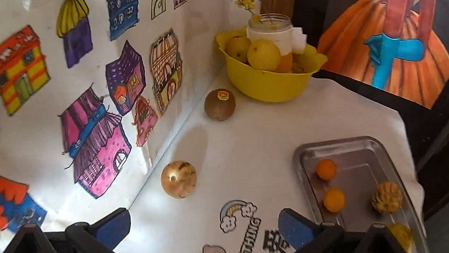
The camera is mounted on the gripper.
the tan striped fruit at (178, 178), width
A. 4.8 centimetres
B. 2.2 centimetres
A
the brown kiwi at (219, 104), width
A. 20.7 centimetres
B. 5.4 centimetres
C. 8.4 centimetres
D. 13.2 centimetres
B
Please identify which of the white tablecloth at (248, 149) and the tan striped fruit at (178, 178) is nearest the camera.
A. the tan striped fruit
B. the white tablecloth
A
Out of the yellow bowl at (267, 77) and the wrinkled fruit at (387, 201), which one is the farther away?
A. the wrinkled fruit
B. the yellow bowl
B
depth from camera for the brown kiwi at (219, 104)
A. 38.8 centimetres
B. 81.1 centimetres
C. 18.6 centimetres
A
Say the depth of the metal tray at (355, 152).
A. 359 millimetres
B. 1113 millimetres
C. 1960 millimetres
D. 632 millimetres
A
